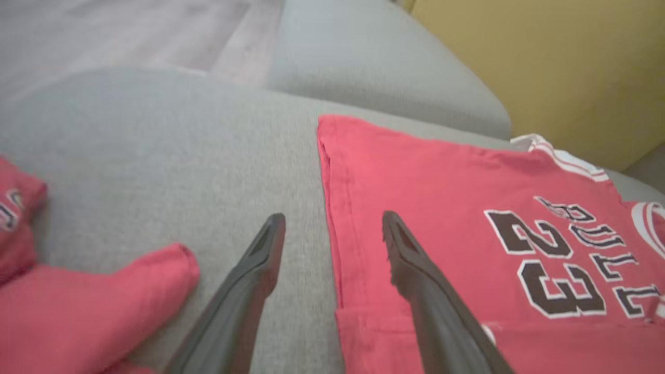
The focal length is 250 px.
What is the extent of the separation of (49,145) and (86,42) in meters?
1.21

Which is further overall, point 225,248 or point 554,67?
point 554,67

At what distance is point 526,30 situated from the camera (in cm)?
62.7

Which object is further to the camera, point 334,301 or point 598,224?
point 598,224

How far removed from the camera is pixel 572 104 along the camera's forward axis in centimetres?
51.6

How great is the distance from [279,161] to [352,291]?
120 millimetres

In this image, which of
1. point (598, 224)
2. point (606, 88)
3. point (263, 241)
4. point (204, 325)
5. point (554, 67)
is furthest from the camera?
point (554, 67)

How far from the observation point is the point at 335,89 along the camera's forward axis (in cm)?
46.3

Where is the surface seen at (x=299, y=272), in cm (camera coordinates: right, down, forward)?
(-2.0, 4.4, 14.9)

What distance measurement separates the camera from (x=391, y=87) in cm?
49.0

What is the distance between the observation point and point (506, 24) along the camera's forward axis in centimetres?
68.9

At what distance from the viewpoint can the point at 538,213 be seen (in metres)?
0.25

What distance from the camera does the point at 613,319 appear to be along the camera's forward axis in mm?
180

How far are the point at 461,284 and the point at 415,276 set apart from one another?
0.388 feet

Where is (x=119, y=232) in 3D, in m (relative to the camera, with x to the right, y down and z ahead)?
(-0.122, 0.020, 0.141)

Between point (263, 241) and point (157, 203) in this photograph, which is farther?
point (157, 203)

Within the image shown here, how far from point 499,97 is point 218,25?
145.7 cm

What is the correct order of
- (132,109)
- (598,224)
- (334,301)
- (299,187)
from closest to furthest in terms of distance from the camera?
1. (334,301)
2. (299,187)
3. (132,109)
4. (598,224)

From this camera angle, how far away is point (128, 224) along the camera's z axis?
0.476ft

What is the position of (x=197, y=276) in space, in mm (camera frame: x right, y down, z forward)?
(-70, 40, 129)

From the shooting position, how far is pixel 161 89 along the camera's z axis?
251 millimetres

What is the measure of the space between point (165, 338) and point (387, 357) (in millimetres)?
106
